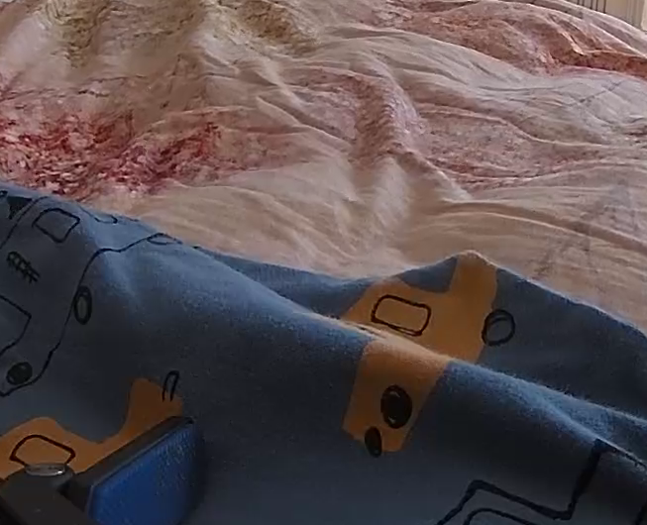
Question: please estimate depth for the spot at pixel (255, 162)
A. 19.8 centimeters
B. 32.9 centimeters
Answer: B

Question: The spot at pixel (109, 266) is it farther from camera than the spot at pixel (316, 264)?
A. No
B. Yes
Answer: A

Question: Which is nearer to us in this shot, the spot at pixel (173, 107) or the spot at pixel (40, 348)?
A. the spot at pixel (173, 107)
B. the spot at pixel (40, 348)
Answer: B

Question: Could you estimate how far the spot at pixel (335, 351) is from the camera?
A. 15.6 centimeters
B. 11.1 centimeters
Answer: A

Question: Please report the distance between the lens and the spot at pixel (110, 372).
A. 8.6 centimeters
B. 4.3 centimeters
C. 2.2 centimeters
D. 17.2 centimeters
Answer: D

